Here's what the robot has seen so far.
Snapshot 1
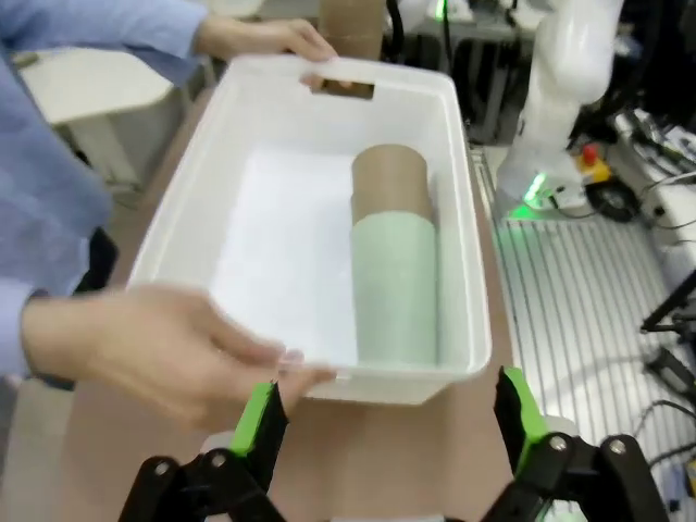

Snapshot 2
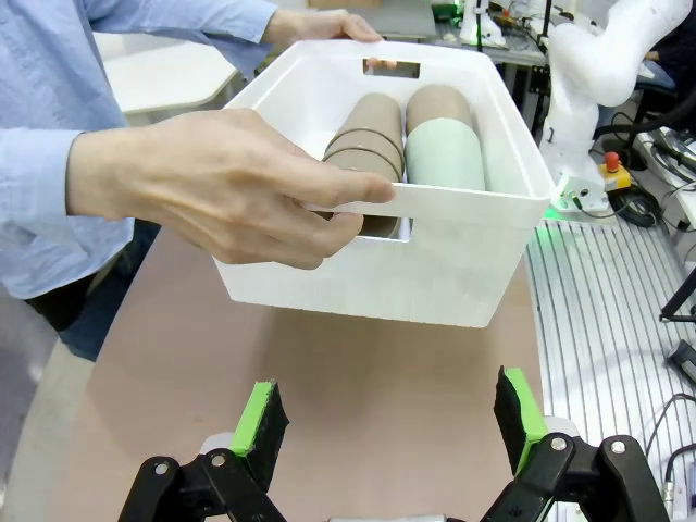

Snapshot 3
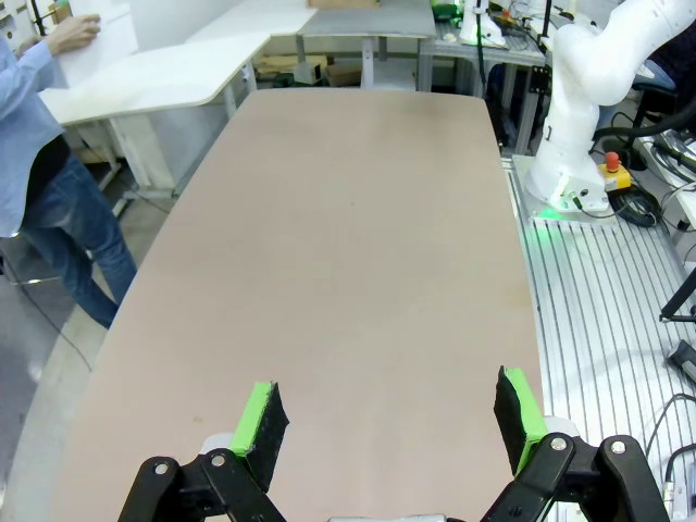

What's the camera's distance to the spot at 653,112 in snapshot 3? The camera is 1.825 metres from the spot at 653,112 in snapshot 3.
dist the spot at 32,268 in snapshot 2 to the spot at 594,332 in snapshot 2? It comes to 0.935 metres.
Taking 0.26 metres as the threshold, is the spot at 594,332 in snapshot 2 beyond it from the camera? yes
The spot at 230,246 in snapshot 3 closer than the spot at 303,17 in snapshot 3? yes
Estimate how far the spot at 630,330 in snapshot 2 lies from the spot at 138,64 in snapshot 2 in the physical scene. It's about 1.874 metres.
